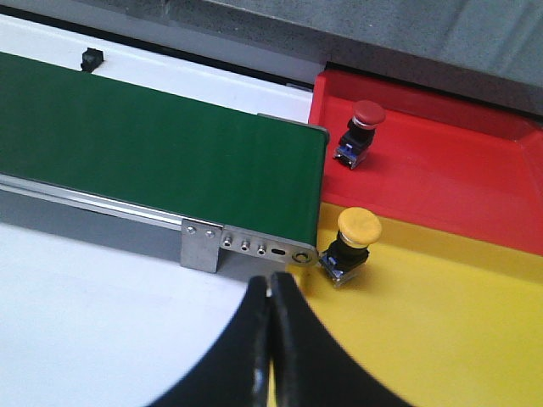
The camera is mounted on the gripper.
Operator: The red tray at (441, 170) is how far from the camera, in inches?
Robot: I'd estimate 21.0 in.
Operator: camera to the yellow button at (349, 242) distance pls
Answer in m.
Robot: Maybe 0.347 m.
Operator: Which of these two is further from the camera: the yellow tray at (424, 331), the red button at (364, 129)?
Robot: The farther one is the red button.
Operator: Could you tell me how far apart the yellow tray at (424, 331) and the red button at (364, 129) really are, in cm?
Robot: 21.7 cm
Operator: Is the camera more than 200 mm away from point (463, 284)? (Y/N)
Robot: Y
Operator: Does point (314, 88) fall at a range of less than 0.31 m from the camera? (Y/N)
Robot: N
